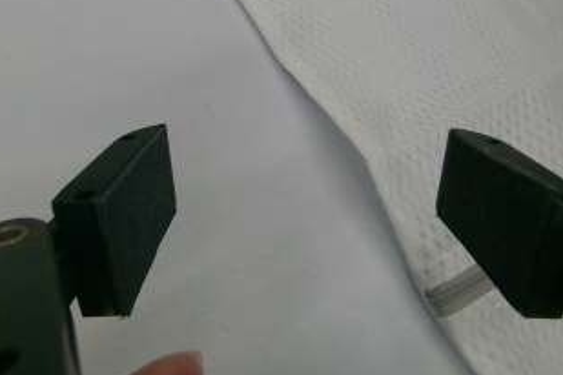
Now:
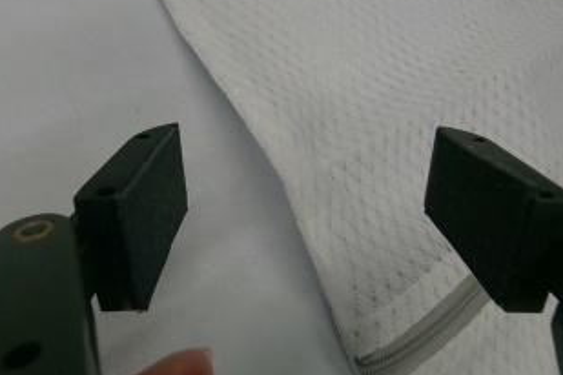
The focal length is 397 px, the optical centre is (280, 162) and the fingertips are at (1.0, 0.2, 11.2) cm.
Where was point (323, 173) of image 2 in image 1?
[393, 157]
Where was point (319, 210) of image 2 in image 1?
[392, 181]
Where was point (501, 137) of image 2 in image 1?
[533, 137]
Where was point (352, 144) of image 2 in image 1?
[412, 139]
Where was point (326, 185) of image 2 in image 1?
[396, 165]
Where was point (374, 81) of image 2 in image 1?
[425, 96]
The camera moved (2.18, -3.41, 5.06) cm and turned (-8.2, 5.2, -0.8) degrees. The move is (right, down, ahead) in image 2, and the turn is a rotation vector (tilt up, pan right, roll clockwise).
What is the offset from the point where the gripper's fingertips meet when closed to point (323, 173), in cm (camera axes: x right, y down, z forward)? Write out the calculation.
In image 1: (393, 157)
Lens distortion: small
With the camera's turn undone = (393, 157) rotated by (8.2, -5.2, 0.8) degrees = (356, 102)
Shift in y = 102 - 173 = -71 px
Pixels from centre = 102 - 162 = -60 px
Depth = (focal length * move down - pixels from centre * move ahead) / shift = (397 * (-3.41) - (-60) * 5.06) / (-71) = (-1353.77 - (-303.6)) / (-71) = -1050.17 / (-71) = 14.8 cm
Right of the camera = (x - centre x) * depth / focal length = (323 - 280) * 14.8 / 397 = 1.6 cm
Down from the camera = (y - centre y) * depth / focal length = (173 - 162) * 14.8 / 397 = 0.4 cm
Offset = (right, down, depth) - fingertips = (1.6, 0.4, 14.8) - (1.0, 0.2, 11.2) = (0.6, 0.2, 3.6) cm
Would the fingertips close on that exact spot? no
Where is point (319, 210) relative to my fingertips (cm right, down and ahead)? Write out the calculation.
In image 1: (392, 181)
Lens distortion: small
With the camera's turn undone = (392, 181) rotated by (8.2, -5.2, 0.8) degrees = (354, 126)
Shift in y = 126 - 210 = -84 px
Pixels from centre = 126 - 162 = -36 px
Depth = (focal length * move down - pixels from centre * move ahead) / shift = (397 * (-3.41) - (-36) * 5.06) / (-84) = (-1353.77 - (-182.16)) / (-84) = -1171.61 / (-84) = 13.9 cm
Right of the camera = (x - centre x) * depth / focal length = (319 - 280) * 13.9 / 397 = 1.4 cm
Down from the camera = (y - centre y) * depth / focal length = (210 - 162) * 13.9 / 397 = 1.7 cm
Offset = (right, down, depth) - fingertips = (1.4, 1.7, 13.9) - (1.0, 0.2, 11.2) = (0.4, 1.5, 2.7) cm
Would the fingertips close on that exact spot? no
